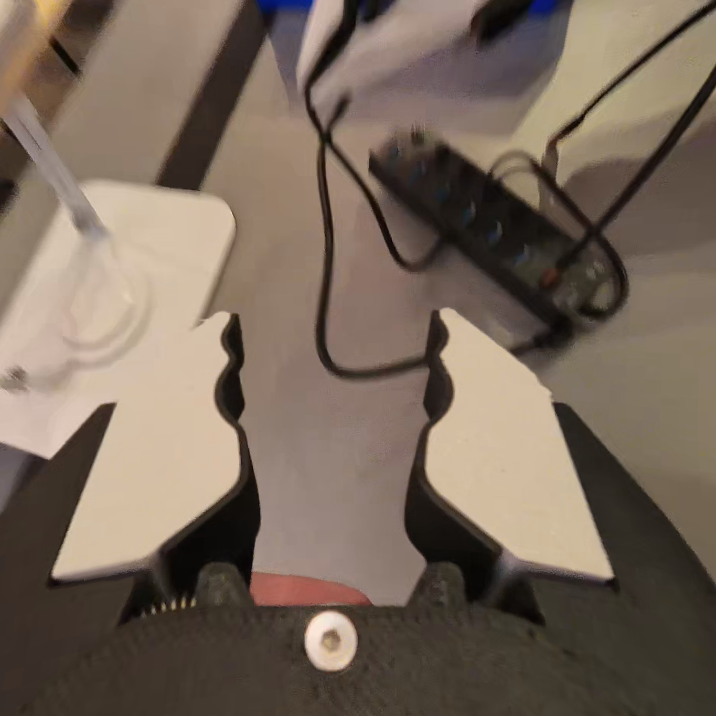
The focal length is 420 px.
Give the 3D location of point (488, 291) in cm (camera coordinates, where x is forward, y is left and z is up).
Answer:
(29.0, -8.7, 4.5)

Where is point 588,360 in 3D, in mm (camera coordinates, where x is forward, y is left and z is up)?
(270, -141, -1)

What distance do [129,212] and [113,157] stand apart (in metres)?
0.071

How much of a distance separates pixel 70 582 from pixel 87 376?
0.296 metres

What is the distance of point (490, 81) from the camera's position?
1.107ft

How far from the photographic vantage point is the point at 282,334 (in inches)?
11.77

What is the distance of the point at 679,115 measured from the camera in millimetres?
308

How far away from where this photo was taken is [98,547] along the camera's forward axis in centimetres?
6.1

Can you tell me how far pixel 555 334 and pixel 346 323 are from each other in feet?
0.442

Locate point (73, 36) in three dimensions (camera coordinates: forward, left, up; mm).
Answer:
(1657, 1187, 1339)

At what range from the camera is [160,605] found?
2.50 inches

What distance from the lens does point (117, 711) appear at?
0.043 meters

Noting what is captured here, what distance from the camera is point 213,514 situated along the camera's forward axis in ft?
0.217

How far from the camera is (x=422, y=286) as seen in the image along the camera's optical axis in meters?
0.296

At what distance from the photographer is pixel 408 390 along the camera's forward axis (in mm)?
278

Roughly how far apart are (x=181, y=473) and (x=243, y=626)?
3.0 cm
